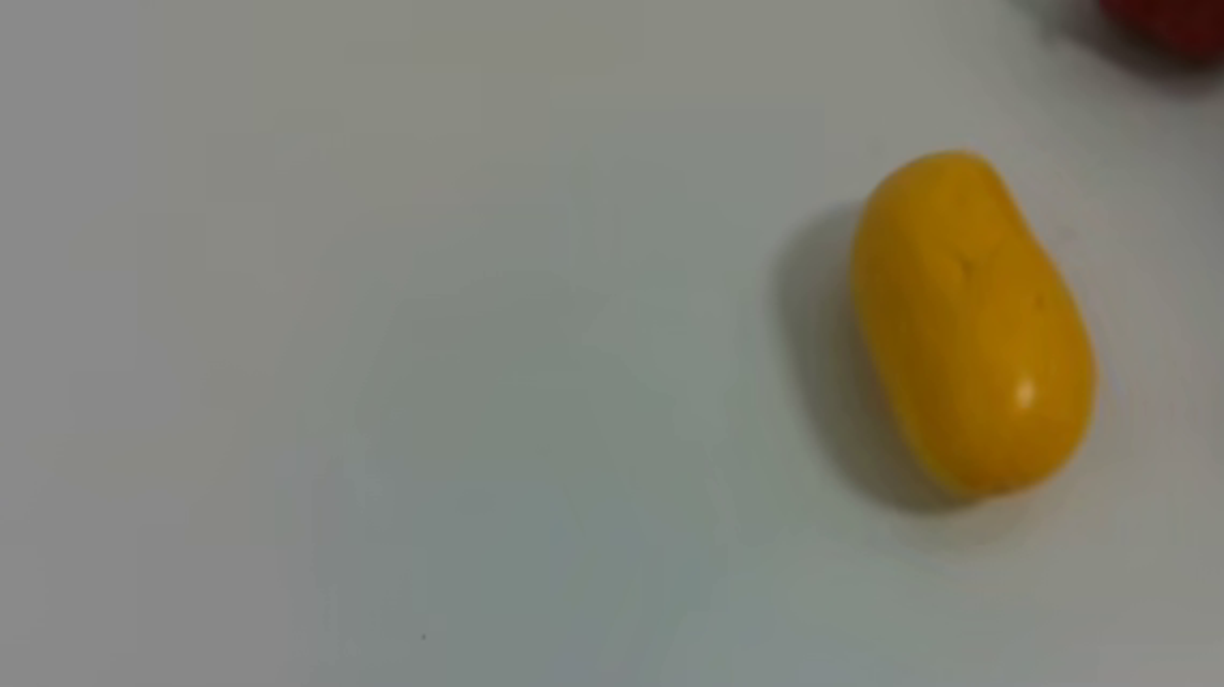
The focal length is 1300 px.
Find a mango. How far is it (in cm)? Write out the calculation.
Pixel: (971, 323)
Endpoints: (913, 163), (1030, 486)
Size in the image = √((1030 - 913)² + (486 - 163)²) = 344 px
Actual size ≈ 10.3 cm
Depth = focal length × actual size / size in the image = 1300 × 10.3 / 344 = 38.9 cm
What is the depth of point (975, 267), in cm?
36.5
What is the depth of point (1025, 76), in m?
0.49
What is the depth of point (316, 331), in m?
0.42
